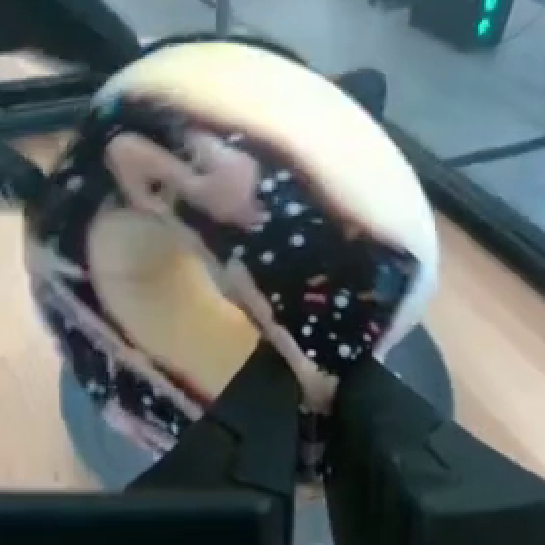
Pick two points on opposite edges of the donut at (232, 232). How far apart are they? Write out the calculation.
True span ≈ 5.9 cm
Edge pixels: (61, 154), (384, 356)
Span in pixels = √((384 - 61)² + (356 - 154)²) = 381 px
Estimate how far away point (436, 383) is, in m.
0.329
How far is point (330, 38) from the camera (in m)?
3.481
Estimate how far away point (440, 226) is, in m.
0.469
